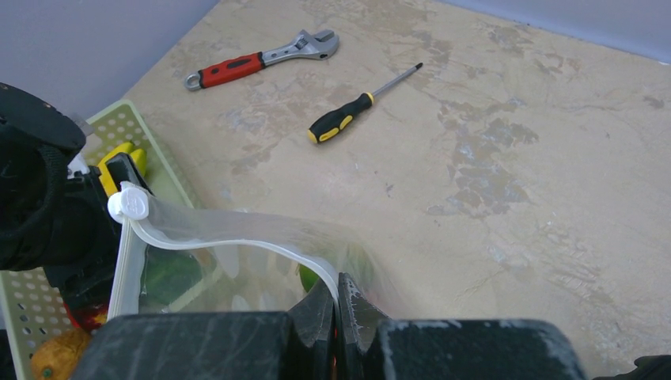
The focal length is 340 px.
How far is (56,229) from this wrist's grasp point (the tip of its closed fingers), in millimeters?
227

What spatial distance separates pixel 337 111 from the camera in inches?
18.10

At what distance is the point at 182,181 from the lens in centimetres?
42.5

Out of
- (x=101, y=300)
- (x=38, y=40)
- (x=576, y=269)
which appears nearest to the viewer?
(x=101, y=300)

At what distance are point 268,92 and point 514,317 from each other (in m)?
0.442

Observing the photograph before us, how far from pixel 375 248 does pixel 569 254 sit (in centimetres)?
20.6

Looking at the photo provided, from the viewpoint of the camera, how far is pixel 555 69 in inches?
18.36

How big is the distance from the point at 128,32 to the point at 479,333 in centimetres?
70.4

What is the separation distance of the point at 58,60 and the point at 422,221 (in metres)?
0.572

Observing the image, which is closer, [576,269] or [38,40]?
[576,269]

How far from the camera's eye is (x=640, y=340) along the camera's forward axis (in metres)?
0.320

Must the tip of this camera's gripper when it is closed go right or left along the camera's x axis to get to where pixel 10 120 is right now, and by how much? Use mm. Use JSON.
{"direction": "left", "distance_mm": 170}

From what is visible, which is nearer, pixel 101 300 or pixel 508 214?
pixel 101 300

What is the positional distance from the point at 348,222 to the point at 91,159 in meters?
0.367

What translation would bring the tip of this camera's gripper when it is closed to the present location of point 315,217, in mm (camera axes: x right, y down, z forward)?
(-30, -8, 280)

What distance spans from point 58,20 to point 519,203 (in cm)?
66.7

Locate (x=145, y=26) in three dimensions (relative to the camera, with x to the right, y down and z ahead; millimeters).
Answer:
(-335, -287, 581)

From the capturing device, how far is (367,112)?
1.582ft

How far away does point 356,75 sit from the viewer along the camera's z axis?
1.690 ft

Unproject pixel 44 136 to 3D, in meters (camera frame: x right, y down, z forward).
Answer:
(-0.167, -0.032, 0.191)

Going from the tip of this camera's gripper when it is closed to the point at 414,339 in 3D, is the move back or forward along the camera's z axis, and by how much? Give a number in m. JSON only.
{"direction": "back", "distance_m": 0.113}

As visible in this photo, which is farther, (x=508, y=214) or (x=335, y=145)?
(x=335, y=145)

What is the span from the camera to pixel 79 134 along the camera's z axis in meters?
0.219

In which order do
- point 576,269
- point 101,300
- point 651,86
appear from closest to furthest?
1. point 101,300
2. point 576,269
3. point 651,86

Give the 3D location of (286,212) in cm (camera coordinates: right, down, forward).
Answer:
(-7.0, 2.3, 43.5)

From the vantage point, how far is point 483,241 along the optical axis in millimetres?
382

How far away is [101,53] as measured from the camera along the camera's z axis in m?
0.544
